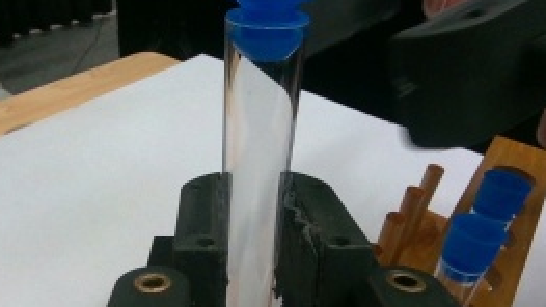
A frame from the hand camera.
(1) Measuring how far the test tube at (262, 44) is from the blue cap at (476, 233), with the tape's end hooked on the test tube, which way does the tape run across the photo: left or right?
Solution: right
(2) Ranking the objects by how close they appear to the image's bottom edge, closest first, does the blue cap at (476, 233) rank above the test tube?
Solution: yes
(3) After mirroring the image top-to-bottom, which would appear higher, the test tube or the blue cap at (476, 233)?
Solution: the blue cap
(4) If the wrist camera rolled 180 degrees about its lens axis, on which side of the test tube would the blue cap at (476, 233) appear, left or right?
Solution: left
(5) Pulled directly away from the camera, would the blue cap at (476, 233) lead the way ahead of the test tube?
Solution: yes
